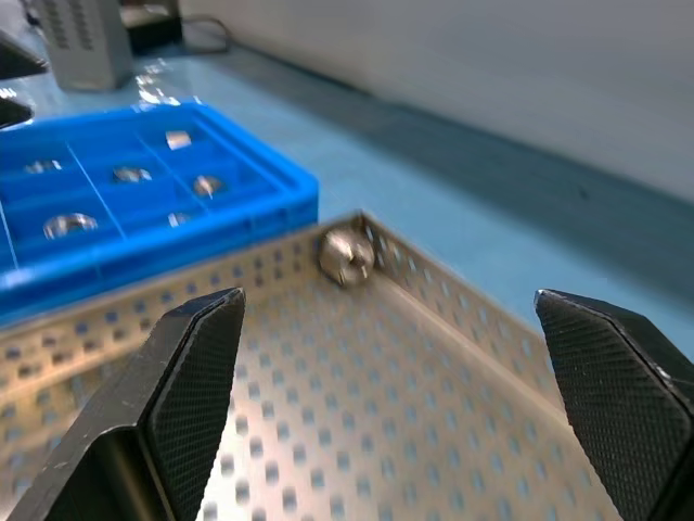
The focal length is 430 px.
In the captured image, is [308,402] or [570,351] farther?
[308,402]

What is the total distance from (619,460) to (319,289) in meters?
0.225

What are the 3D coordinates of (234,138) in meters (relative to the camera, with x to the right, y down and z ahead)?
(-0.087, -0.103, 0.358)

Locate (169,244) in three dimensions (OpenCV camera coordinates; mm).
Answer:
(-100, -10, 255)

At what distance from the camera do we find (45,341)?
0.753 feet

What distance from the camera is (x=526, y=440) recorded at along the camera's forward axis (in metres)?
0.207

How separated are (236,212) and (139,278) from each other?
2.83 inches

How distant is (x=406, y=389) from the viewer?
22.7 cm

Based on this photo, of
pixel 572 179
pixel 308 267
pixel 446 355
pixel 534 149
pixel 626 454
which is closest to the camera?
pixel 626 454

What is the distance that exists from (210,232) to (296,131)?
28.9 cm

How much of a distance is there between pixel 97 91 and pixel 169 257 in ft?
1.733

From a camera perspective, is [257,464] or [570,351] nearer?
[570,351]

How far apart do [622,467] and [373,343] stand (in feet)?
0.605

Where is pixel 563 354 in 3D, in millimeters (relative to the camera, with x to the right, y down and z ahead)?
(48, 20, 90)

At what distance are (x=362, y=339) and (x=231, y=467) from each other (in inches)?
3.95

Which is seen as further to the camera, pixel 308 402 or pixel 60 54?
pixel 60 54

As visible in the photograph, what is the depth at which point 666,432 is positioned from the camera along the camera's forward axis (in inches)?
2.42

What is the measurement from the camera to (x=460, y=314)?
0.260 meters

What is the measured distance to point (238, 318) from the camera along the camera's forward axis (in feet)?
0.314

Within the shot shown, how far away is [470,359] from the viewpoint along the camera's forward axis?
246mm

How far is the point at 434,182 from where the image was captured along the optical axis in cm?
42.4

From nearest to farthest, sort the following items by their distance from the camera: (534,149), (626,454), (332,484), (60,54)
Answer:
(626,454) < (332,484) < (534,149) < (60,54)

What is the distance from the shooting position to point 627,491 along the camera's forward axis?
6.9cm
